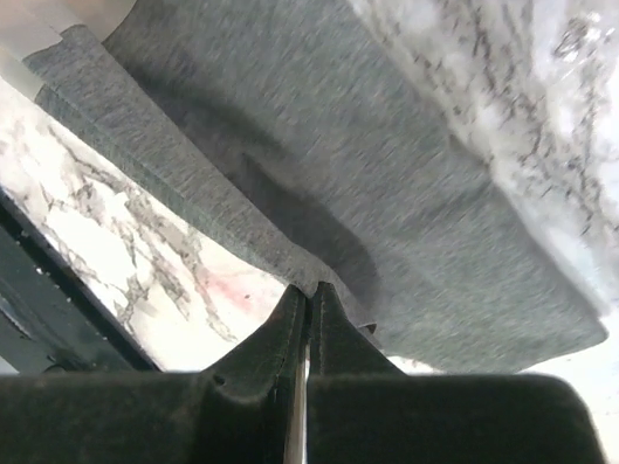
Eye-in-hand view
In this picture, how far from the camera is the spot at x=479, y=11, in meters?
~0.137 m

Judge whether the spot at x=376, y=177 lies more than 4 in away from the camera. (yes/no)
yes

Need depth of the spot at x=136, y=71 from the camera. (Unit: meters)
~0.182 m

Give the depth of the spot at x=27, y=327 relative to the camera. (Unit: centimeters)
~33.8 cm

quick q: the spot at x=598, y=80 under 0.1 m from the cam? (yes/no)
no

